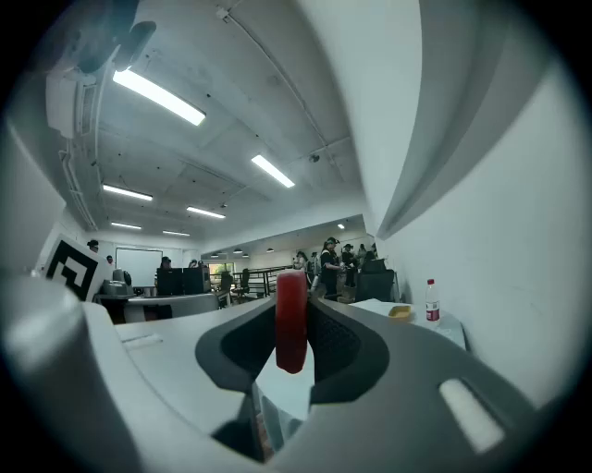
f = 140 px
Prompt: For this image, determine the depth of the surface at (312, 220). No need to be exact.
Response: Somewhere near 393 cm.

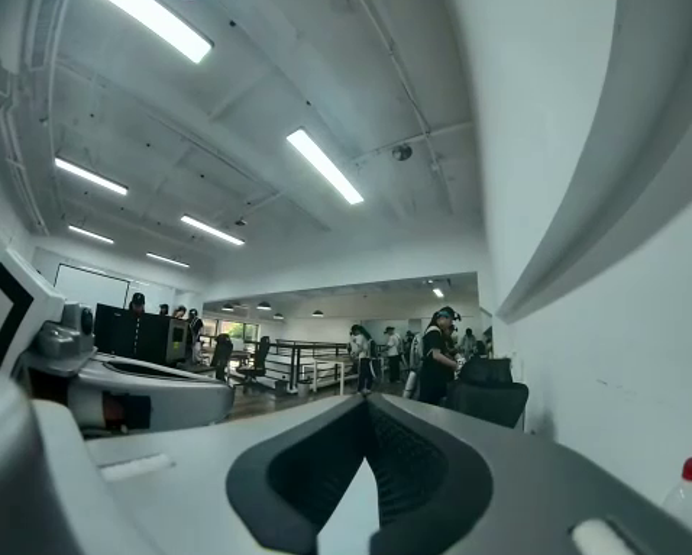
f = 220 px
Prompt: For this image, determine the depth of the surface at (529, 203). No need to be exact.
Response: Somewhere near 67 cm.

